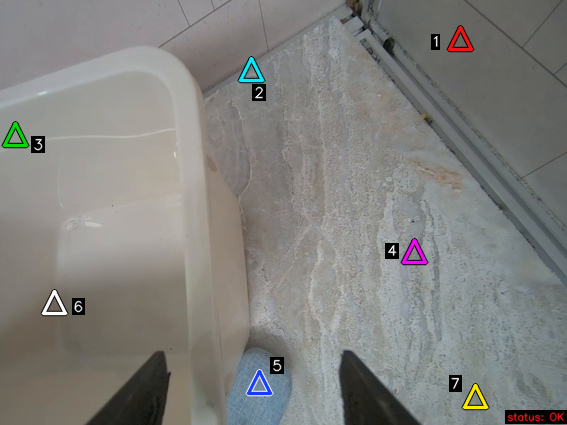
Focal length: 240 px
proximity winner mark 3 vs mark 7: Mark 3.
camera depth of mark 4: 272 mm.
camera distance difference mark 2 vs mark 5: 145 mm.
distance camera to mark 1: 318 mm.
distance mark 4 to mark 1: 240 mm.
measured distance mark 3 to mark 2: 311 mm.
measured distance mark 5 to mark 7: 194 mm.
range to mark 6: 275 mm.
